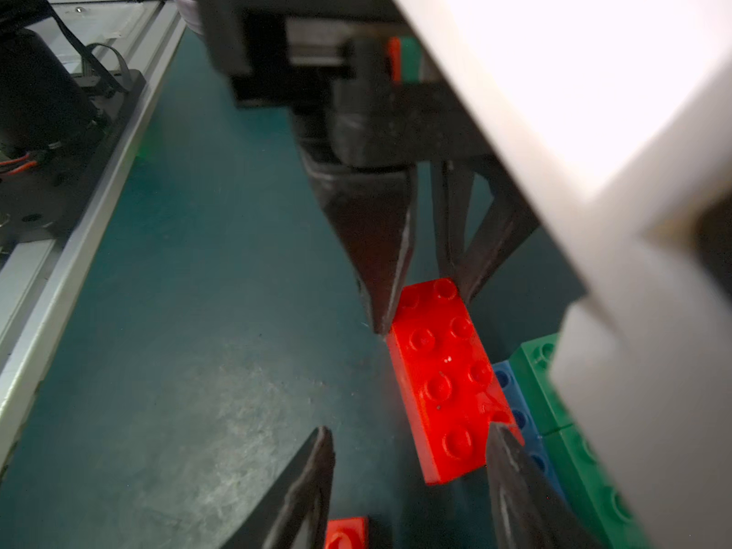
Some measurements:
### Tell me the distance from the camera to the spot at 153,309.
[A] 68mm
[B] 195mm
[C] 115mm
[B] 195mm

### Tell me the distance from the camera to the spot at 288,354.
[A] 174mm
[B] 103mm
[A] 174mm

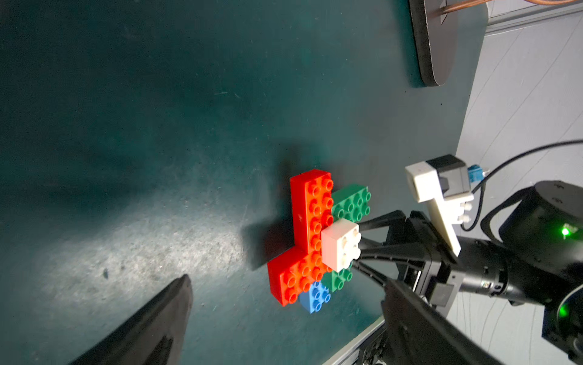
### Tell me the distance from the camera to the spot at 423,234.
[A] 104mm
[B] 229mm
[B] 229mm

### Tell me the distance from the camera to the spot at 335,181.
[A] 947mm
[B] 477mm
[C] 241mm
[C] 241mm

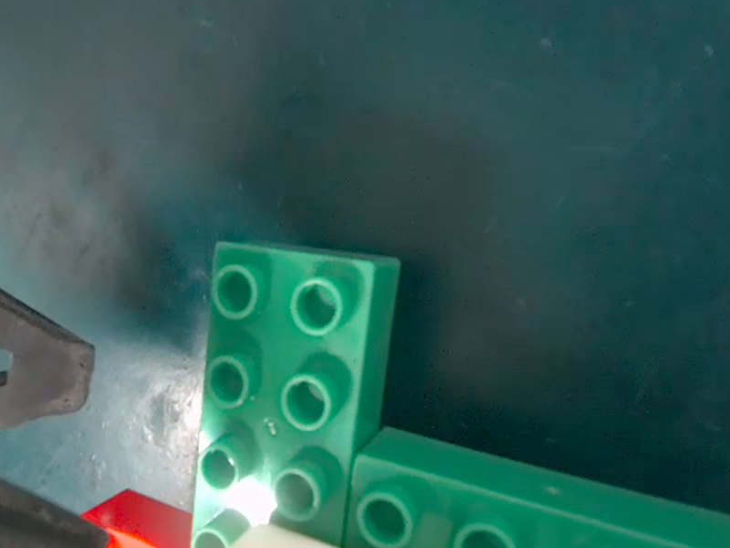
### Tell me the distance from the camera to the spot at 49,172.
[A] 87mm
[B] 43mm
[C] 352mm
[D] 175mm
[D] 175mm

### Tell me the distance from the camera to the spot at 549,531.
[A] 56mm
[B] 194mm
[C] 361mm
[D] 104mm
[D] 104mm

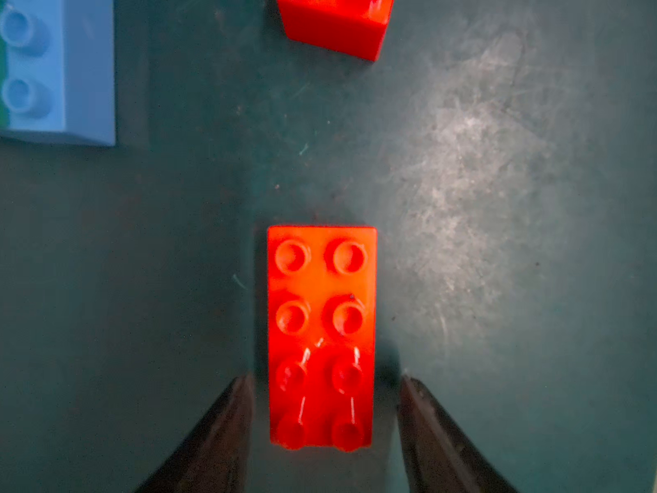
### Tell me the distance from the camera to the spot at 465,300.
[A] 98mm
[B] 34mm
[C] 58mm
[A] 98mm

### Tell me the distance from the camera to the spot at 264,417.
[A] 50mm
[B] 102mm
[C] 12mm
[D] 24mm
[B] 102mm

